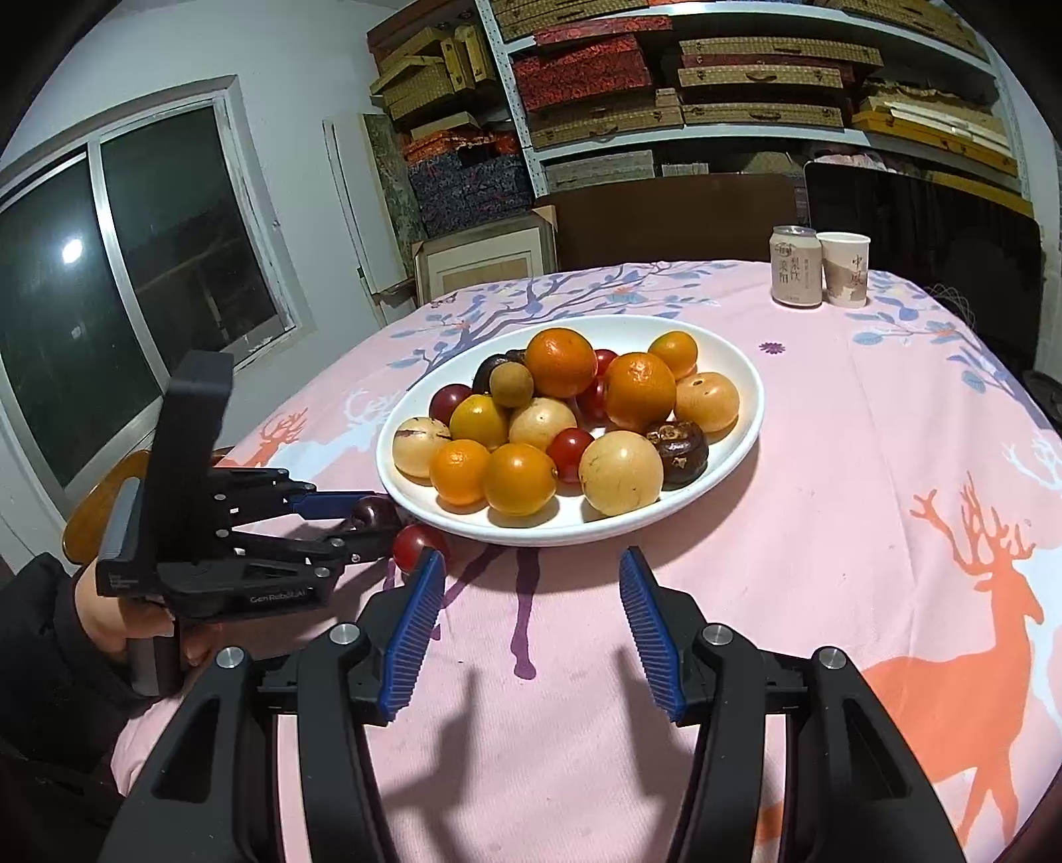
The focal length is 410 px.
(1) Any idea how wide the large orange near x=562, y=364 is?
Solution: 0.041 m
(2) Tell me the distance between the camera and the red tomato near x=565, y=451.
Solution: 0.214 m
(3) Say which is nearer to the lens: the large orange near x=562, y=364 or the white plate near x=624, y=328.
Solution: The large orange
